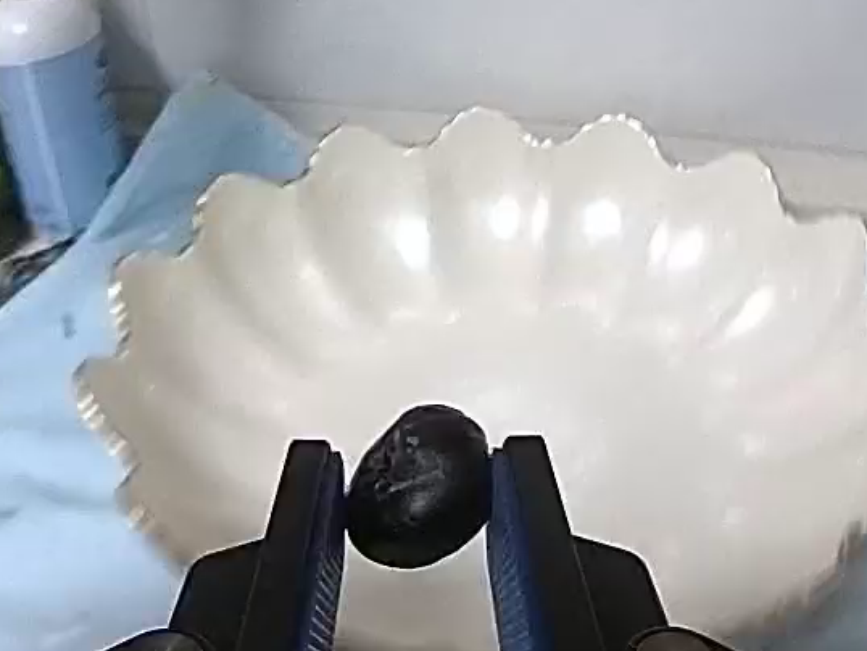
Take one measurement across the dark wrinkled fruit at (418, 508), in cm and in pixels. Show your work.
Actual size ≈ 2.1 cm
Edges: (418, 406), (418, 568)
Apparent size = 568 - 406 = 162 px
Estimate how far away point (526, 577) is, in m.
0.093
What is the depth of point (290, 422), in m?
0.368
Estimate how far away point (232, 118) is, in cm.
48.6
